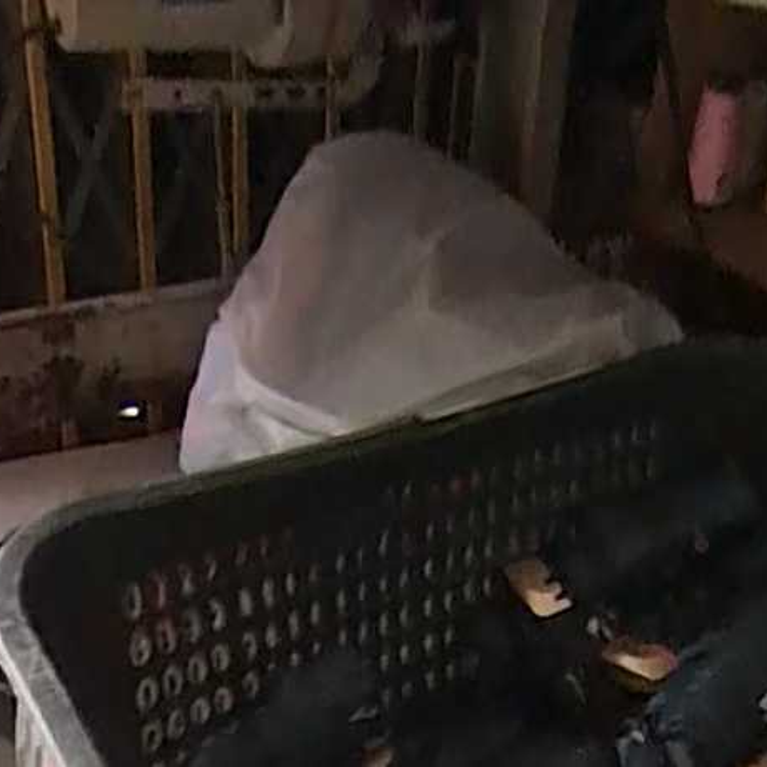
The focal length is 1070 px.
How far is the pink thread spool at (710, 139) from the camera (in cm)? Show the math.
Opposite edges: (719, 89), (703, 206)
Actual size ≈ 10.4 cm
Size in pixels = √((719 - 703)² + (206 - 89)²) = 118 px
Distance = focal length × actual size / size in pixels = 1070 × 10.4 / 118 = 94.3 cm
